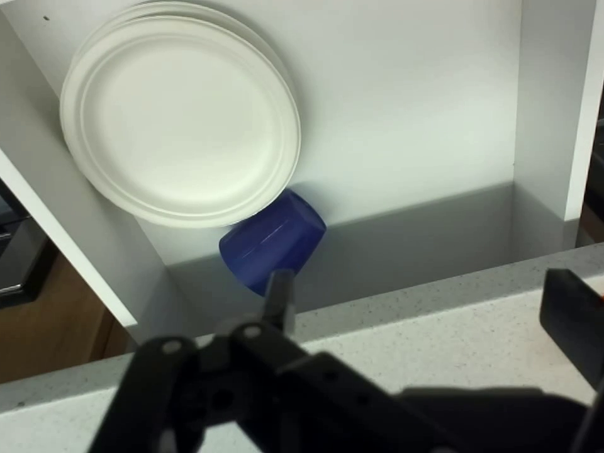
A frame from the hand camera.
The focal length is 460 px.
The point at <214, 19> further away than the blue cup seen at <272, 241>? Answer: no
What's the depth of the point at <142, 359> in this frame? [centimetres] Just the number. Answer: 10.5
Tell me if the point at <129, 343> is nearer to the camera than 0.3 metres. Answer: no
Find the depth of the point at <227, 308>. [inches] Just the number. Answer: 20.1
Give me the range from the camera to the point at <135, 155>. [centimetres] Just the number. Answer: 37.4
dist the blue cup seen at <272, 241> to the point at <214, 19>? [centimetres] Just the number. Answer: 18.7
